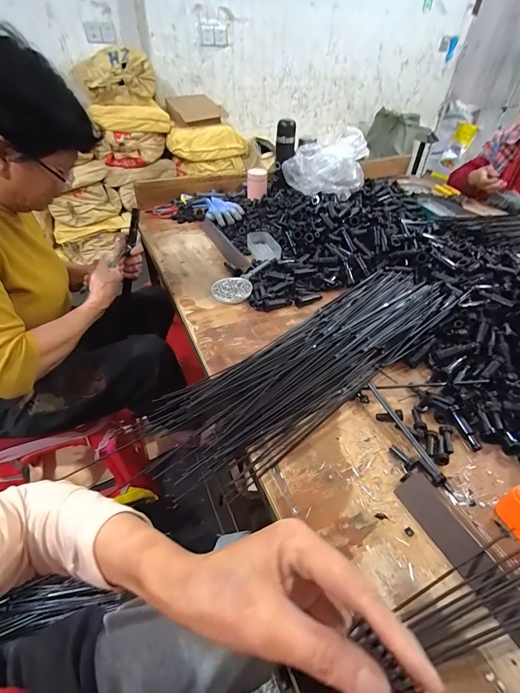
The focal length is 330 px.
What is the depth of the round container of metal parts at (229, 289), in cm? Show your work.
Opposite edges: (210, 290), (252, 289)
Actual size ~ 9.5 cm
Apparent size = sqrt((252 - 210)**2 + (290 - 289)**2) = 42 px
Distance from the camera = focal length * actual size / apparent size = 330 * 9.5 / 42 = 74.6 cm
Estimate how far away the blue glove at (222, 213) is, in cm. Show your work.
Opposite edges: (205, 199), (244, 212)
Actual size ~ 12.7 cm
Apparent size = sqrt((244 - 205)**2 + (212 - 199)**2) = 41 px
Distance from the camera = focal length * actual size / apparent size = 330 * 12.7 / 41 = 102.2 cm
